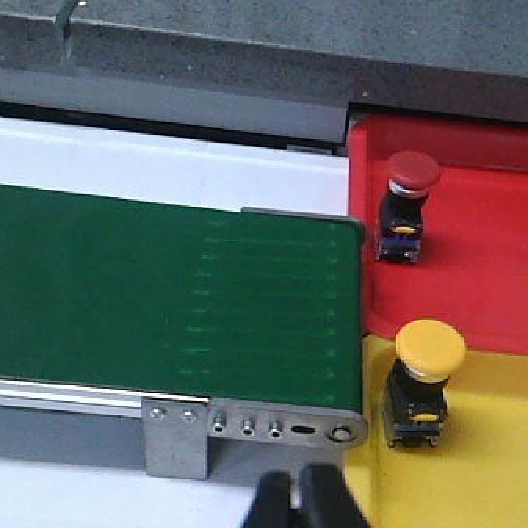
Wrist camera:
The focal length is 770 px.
Question: If the yellow button at (430, 345) were pushed directly toward the centre of the photo, which way would it move in the image, right or left?
Answer: Left.

Question: Facing the same way as the lens, would the yellow button at (430, 345) be off to your left or right?
Answer: Right.

